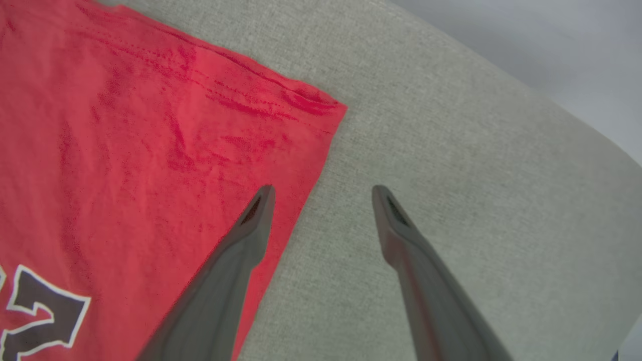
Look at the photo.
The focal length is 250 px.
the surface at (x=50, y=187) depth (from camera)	4.7 inches
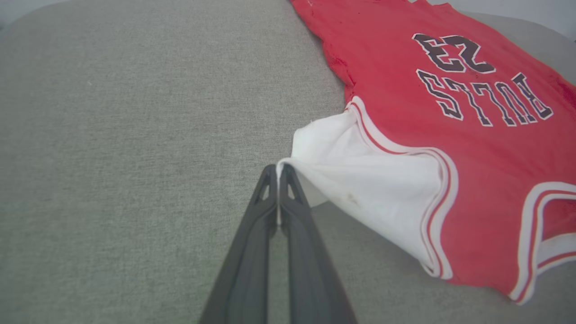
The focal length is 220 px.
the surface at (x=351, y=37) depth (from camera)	10.6 inches
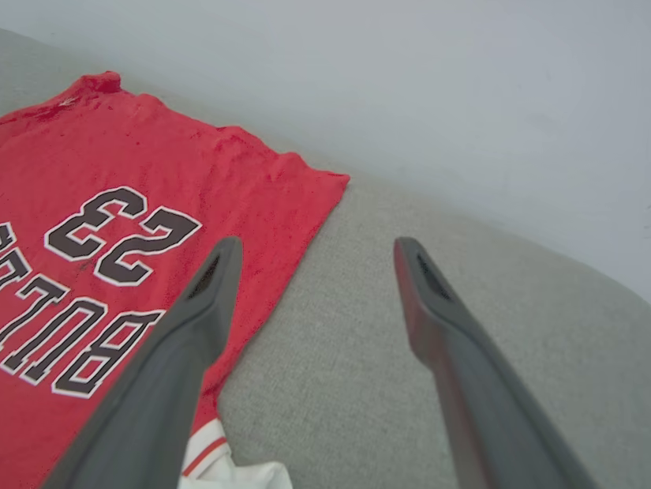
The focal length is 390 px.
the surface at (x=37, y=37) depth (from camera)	28.8 inches
